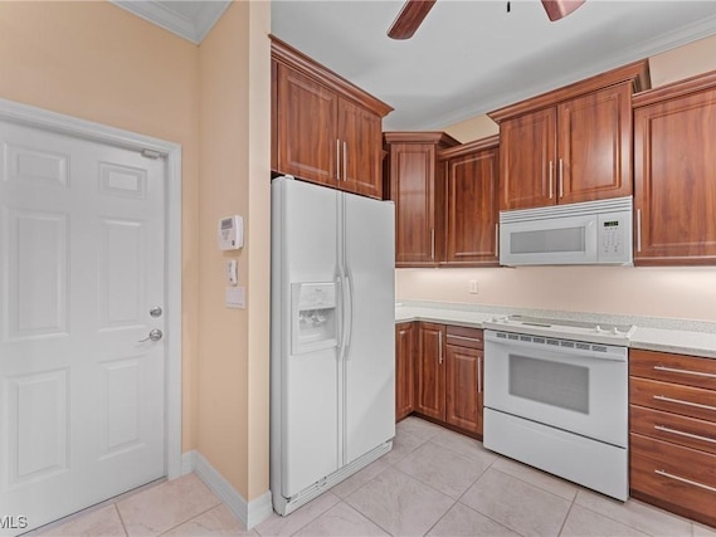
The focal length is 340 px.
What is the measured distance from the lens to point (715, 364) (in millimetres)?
1803

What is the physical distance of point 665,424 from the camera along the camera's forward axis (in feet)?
6.28

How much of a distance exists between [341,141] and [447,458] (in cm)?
232

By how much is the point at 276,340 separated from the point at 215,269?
584 millimetres

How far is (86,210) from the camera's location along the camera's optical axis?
5.90 feet

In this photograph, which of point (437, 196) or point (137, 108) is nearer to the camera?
point (137, 108)

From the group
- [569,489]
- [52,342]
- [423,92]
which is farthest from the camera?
[423,92]

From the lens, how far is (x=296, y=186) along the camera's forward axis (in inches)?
72.5

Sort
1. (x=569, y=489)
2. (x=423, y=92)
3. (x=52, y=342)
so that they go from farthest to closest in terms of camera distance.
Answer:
(x=423, y=92)
(x=569, y=489)
(x=52, y=342)

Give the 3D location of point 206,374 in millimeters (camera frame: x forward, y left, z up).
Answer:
(2102, 960, -670)

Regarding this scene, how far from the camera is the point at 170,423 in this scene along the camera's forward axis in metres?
2.08

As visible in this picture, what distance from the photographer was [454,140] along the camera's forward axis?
11.0ft

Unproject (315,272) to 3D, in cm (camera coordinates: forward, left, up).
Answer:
(195, 25, -2)

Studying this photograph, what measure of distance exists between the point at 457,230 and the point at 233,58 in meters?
2.19

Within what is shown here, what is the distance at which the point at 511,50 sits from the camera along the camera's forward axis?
2.53 metres

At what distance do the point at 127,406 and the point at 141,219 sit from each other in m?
1.13

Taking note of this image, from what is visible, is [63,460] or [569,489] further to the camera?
[569,489]

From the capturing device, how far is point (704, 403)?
1.82m

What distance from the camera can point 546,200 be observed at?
99.6 inches

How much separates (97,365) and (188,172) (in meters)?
1.26

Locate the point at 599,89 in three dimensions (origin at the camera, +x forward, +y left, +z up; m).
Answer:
(2.31, -1.58, 1.17)

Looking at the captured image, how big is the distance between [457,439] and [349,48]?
307 centimetres

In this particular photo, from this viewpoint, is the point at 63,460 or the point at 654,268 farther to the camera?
the point at 654,268
